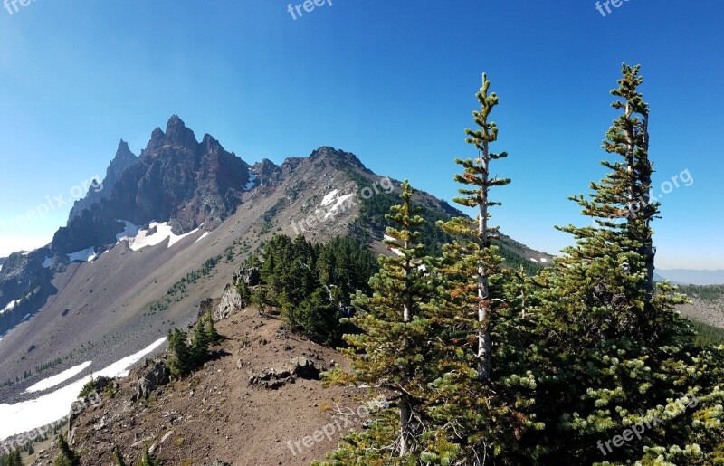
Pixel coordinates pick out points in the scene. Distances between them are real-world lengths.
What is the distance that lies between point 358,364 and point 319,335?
3071 centimetres

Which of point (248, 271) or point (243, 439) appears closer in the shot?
point (243, 439)

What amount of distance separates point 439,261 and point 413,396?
5133 millimetres

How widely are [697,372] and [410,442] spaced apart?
401 inches

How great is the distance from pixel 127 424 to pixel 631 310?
4119cm

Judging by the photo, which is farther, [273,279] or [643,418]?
[273,279]

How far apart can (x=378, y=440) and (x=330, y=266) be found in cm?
4438

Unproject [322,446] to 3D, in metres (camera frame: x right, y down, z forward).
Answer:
(-2.79, 15.12, 24.86)

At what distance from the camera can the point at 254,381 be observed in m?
33.1

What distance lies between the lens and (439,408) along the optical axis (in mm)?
11594

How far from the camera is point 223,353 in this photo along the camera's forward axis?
1569 inches

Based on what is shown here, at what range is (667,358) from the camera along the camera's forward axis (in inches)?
526

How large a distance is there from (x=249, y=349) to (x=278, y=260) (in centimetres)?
1797

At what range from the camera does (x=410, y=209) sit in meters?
13.9

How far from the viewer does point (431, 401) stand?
11664 mm

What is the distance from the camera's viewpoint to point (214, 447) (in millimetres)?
26906

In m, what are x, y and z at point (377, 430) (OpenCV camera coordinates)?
(0.67, 8.29, 14.75)

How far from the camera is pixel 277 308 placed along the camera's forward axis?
174ft

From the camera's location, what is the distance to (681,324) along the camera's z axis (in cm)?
1426

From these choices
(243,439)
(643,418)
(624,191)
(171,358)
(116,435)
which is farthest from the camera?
(171,358)

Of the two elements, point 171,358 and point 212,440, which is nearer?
point 212,440

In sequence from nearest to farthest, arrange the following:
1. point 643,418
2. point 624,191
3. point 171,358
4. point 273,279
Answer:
1. point 643,418
2. point 624,191
3. point 171,358
4. point 273,279

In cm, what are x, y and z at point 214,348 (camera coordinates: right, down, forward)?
(-1728, 1352, 4100)
